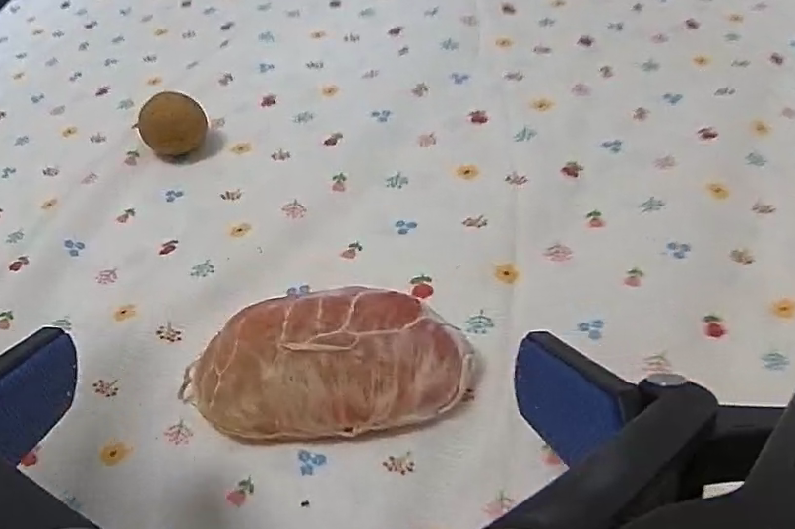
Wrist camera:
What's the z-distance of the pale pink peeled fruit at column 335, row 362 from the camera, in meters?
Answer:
Estimated at 0.182 meters.
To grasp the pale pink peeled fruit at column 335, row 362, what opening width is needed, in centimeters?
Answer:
Around 3.8 centimeters, I'd say.
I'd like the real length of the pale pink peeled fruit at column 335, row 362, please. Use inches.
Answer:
Around 3.0 inches long.
